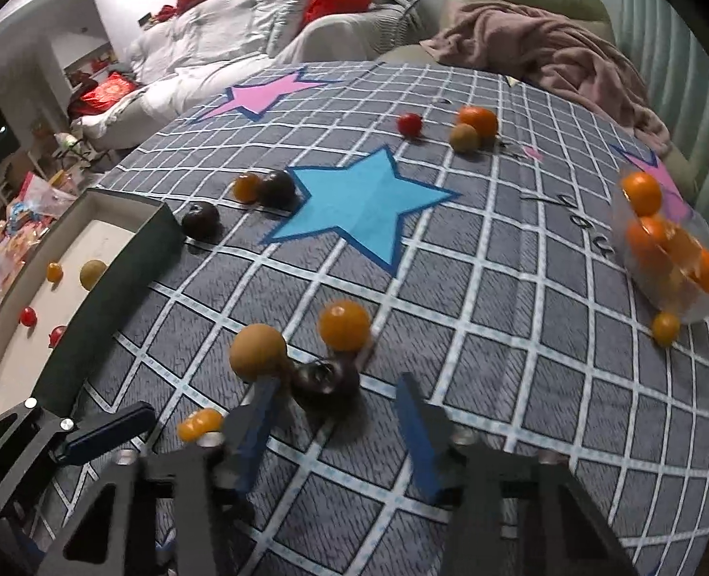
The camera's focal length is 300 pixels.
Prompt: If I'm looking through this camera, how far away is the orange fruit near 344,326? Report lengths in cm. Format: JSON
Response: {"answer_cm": 12.7}

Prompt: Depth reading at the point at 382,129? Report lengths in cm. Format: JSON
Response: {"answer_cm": 25.7}

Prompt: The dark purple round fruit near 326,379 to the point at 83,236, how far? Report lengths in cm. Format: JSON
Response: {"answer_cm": 32.8}

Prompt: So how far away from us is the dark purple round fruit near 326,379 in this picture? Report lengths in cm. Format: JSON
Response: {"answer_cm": 10.8}

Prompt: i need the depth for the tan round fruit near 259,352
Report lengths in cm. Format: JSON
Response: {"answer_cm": 11.9}

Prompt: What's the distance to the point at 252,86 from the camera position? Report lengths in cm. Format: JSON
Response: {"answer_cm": 41.6}

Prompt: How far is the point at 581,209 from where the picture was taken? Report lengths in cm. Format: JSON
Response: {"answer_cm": 18.1}

